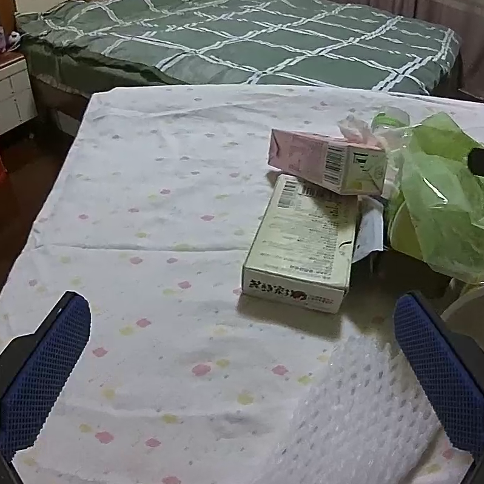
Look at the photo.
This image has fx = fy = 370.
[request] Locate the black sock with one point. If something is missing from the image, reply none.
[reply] none
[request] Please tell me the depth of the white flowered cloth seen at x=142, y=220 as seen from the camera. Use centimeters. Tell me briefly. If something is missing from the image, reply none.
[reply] Looks like 33.0 centimeters.
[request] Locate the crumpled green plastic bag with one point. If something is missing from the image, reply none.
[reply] x=458, y=207
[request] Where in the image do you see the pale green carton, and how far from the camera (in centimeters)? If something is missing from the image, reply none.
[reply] x=300, y=250, 26.2 centimeters
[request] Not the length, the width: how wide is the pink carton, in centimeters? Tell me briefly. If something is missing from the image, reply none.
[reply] Something like 4.1 centimeters.
